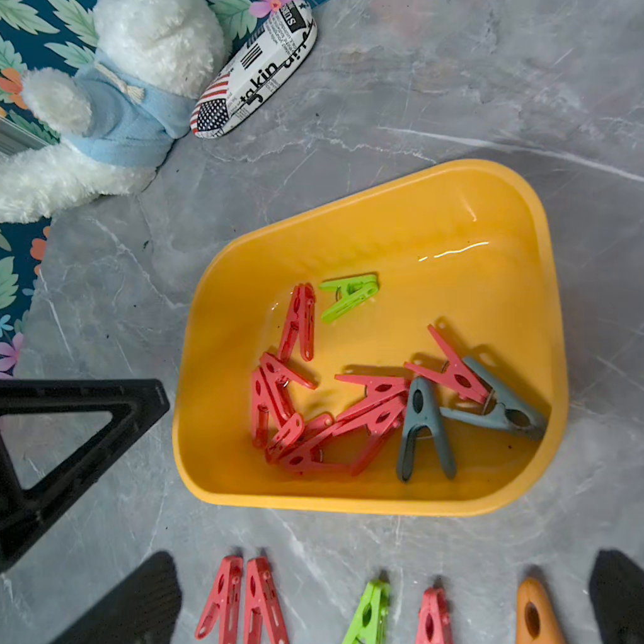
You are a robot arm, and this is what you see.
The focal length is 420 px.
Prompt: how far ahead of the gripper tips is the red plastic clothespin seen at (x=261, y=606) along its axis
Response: 4.3 in

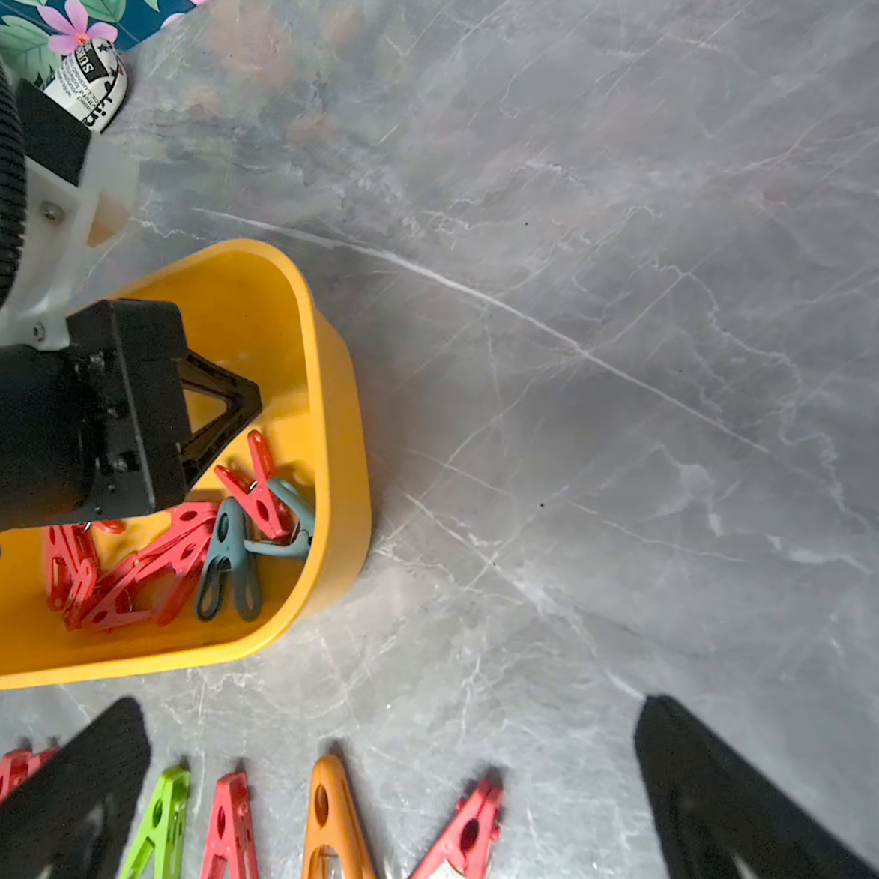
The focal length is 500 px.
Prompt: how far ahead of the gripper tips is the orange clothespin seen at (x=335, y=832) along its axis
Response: 2.1 in

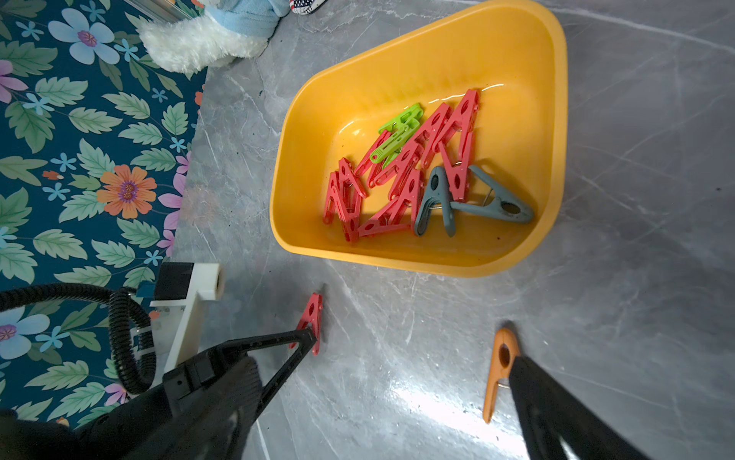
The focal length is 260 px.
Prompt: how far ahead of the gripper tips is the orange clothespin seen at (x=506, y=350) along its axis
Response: 2.4 in

